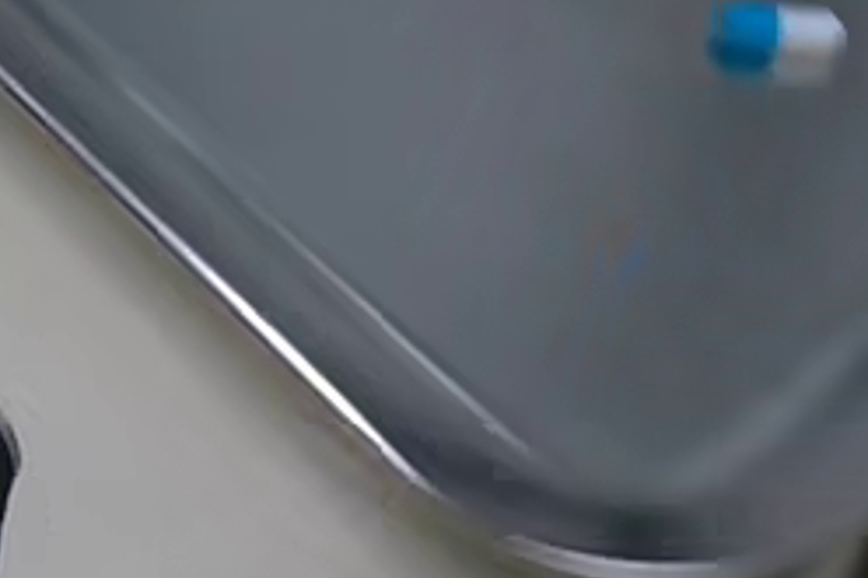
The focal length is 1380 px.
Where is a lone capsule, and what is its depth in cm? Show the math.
Position in the image: (778, 40)
Opposite edges: (708, 42), (845, 42)
Span in the image = 845 - 708 = 137 px
Physical span ≈ 2.6 cm
Depth = focal length * physical span / span in the image = 1380 * 2.6 / 137 = 26.2 cm
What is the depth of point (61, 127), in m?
0.220
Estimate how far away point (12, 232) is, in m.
0.234
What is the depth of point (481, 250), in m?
0.232
